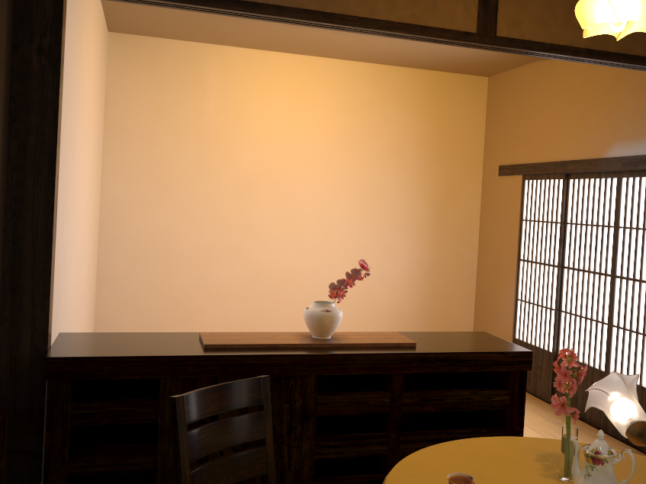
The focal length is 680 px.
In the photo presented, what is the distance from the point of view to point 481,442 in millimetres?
2767

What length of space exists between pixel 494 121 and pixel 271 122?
2.31m

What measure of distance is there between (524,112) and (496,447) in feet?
14.3

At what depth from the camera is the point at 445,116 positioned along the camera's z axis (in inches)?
275

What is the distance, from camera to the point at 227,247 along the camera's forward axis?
6.51 metres

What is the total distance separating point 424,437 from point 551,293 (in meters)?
3.14

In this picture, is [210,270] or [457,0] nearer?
[457,0]

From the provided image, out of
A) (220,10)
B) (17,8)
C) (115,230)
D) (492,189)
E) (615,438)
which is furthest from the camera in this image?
(492,189)

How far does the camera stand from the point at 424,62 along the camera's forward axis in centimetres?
653

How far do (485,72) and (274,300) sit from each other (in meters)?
3.17

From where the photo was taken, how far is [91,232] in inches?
212

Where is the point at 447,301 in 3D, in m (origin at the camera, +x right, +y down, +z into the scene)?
(1.32, 0.63, 7.13)

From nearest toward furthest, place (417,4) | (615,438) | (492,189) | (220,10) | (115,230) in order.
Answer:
(220,10), (417,4), (615,438), (115,230), (492,189)

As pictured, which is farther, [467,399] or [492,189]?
[492,189]

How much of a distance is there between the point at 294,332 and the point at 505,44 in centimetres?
174

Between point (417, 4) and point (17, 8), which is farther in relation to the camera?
point (417, 4)

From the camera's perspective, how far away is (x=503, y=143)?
672 cm

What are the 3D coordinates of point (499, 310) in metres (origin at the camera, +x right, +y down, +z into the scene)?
(1.76, 0.68, 6.70)

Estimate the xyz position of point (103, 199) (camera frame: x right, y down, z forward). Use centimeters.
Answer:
(-199, -39, 619)

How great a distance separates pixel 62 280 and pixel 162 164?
9.65 ft

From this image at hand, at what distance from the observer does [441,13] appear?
3140 millimetres

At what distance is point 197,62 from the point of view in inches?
249

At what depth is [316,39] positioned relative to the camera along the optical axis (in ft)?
19.3
